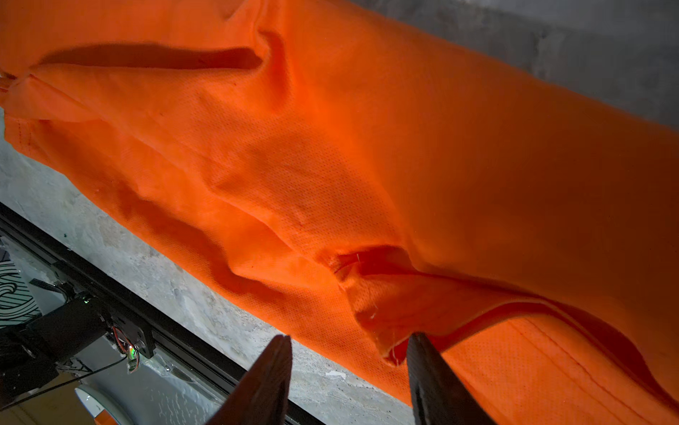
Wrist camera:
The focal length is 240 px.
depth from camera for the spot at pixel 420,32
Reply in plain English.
Relative to the camera, the spot at pixel 420,32 sits at a depth of 8.6cm.
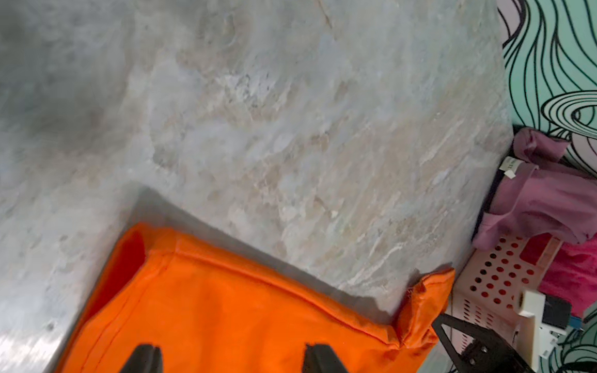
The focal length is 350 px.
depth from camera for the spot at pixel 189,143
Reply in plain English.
Relative to the camera, the spot at pixel 189,143 sits at a depth of 13.9cm.
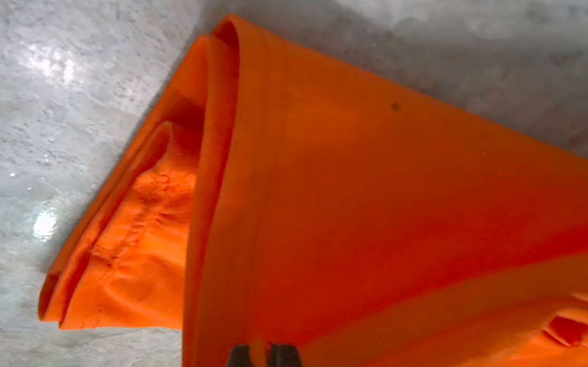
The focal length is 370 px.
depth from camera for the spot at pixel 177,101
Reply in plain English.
Relative to the camera, the spot at pixel 177,101 sits at a depth of 12.2cm.
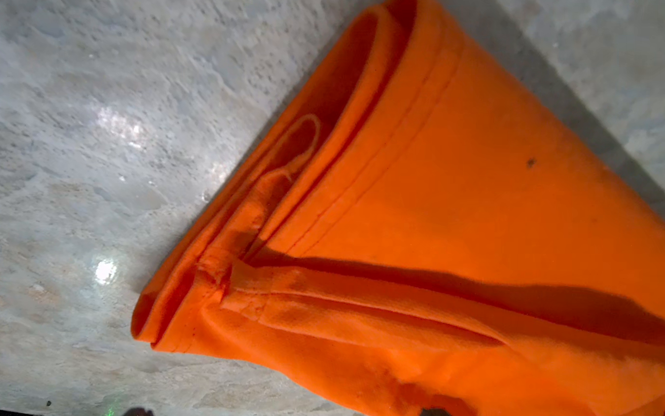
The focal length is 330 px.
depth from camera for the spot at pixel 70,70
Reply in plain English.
Relative to the camera, the spot at pixel 70,70 sits at a depth of 8.3cm.
